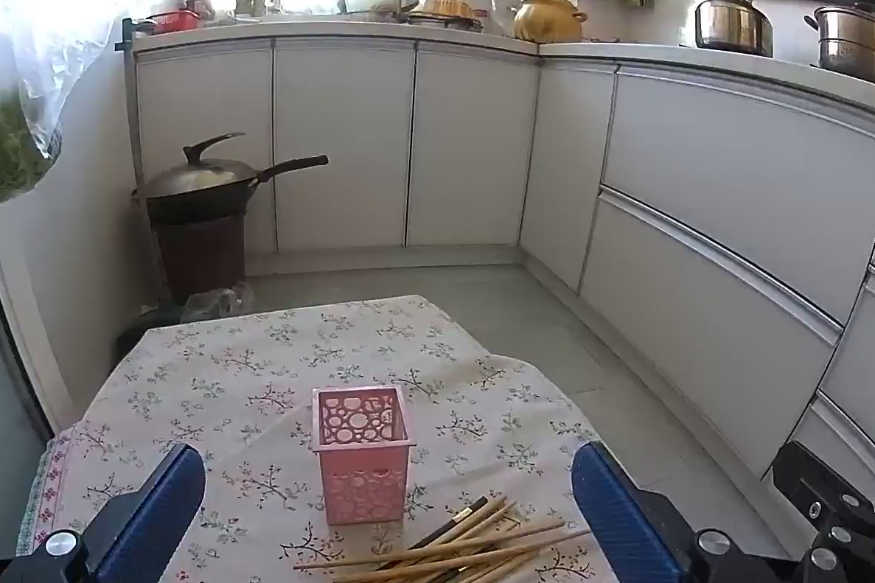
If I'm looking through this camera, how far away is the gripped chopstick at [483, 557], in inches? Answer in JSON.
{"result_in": 13.2}
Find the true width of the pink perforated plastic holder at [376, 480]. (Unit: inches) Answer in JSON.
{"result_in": 2.7}
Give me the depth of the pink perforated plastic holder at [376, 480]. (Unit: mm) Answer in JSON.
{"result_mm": 346}
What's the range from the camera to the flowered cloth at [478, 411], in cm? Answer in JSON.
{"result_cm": 51.7}
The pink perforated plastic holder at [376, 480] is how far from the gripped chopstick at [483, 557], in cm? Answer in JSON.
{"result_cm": 11.2}
